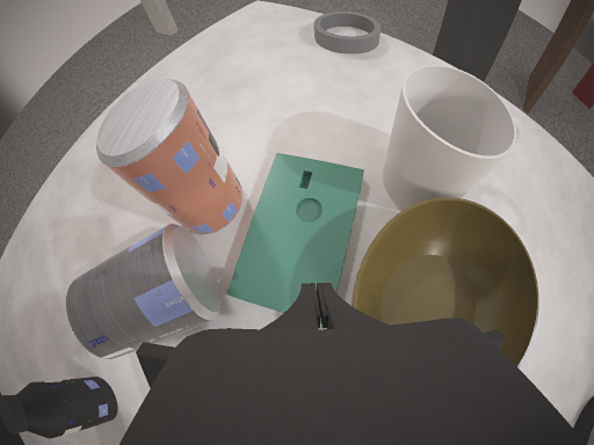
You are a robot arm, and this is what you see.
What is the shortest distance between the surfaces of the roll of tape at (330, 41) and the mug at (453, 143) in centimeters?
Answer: 16.2
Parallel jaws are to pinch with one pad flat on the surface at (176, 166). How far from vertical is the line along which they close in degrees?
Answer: 90
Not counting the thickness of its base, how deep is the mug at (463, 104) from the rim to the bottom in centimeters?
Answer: 9.5
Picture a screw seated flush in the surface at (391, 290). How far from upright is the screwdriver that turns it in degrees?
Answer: 1
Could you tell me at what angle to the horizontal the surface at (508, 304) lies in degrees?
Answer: 64
